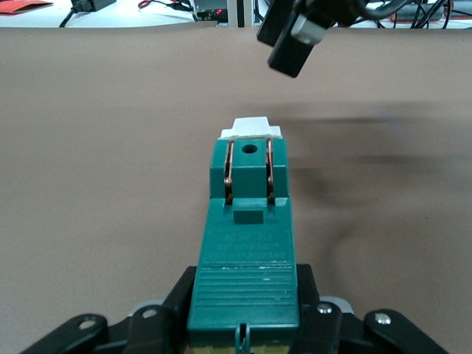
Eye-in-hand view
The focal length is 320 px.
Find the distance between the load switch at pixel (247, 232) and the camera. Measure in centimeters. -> That's 14.8 cm.
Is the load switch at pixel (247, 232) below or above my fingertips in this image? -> In the image, the load switch at pixel (247, 232) is above the fingertips.
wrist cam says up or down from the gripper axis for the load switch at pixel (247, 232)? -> Move the hand up.
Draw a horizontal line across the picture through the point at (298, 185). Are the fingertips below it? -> Yes.
